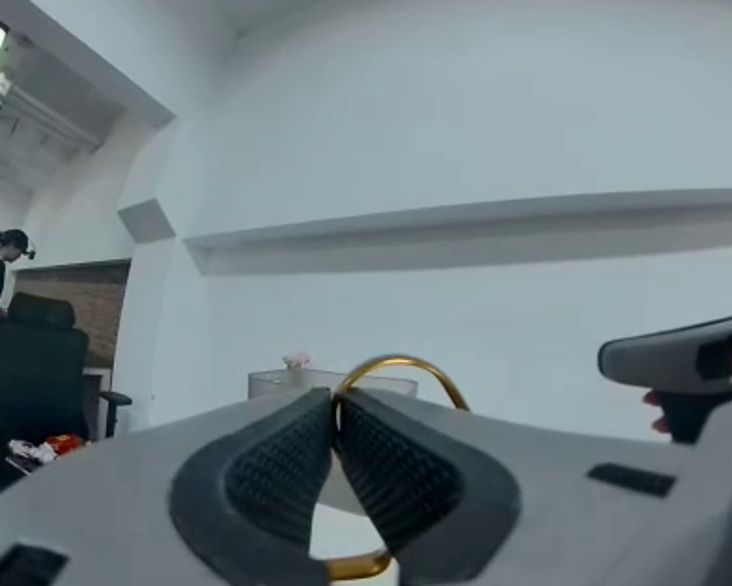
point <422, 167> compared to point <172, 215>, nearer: Point <422, 167>.
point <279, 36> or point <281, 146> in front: Point <281, 146>.
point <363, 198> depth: 88.0 cm.
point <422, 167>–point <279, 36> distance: 143.2 cm.
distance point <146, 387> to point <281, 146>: 122.1 cm.
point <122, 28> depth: 65.5 cm.
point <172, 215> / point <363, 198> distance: 90.4 cm.
